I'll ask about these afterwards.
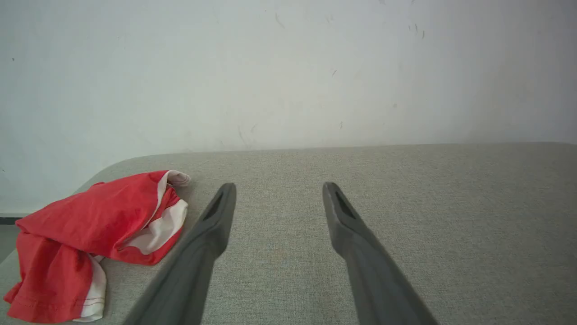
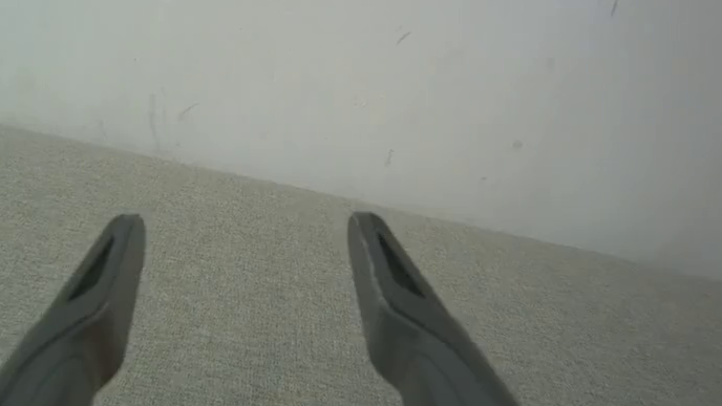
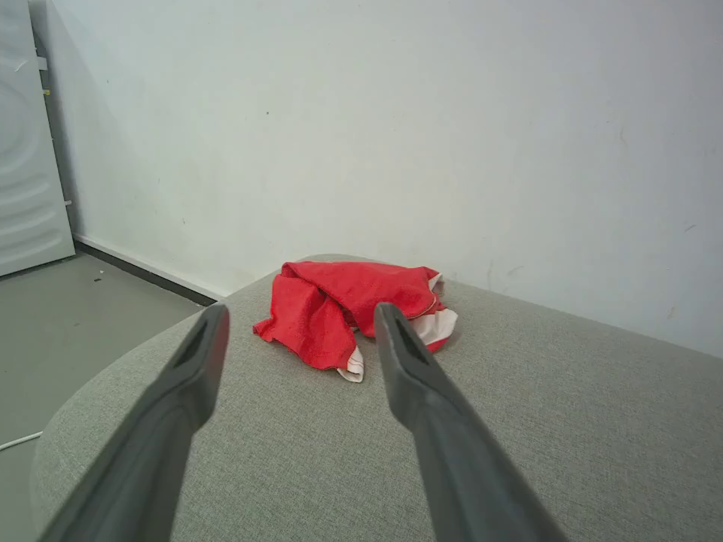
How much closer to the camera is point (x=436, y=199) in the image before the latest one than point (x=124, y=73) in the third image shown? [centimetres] 30.7
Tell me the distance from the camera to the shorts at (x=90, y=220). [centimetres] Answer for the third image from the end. 23.3
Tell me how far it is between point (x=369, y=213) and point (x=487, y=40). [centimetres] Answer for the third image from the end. 48.6
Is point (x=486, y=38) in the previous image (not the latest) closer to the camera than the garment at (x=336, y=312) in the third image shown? Nope.
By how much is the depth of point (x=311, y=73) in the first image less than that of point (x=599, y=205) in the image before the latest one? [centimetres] 12.8
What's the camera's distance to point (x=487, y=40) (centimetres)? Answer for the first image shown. 45.2
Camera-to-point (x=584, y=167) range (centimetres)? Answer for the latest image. 58.4
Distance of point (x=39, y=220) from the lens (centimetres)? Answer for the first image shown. 23.6
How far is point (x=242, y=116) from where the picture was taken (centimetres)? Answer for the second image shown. 54.0
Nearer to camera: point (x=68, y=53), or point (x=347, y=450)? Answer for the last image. point (x=347, y=450)
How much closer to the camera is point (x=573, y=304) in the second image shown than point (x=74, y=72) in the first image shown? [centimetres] 11.2
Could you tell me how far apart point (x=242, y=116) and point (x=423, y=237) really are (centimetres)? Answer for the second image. 24.0
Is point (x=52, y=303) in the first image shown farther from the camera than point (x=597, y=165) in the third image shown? Nope.
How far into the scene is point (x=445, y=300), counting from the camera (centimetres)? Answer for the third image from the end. 19.3
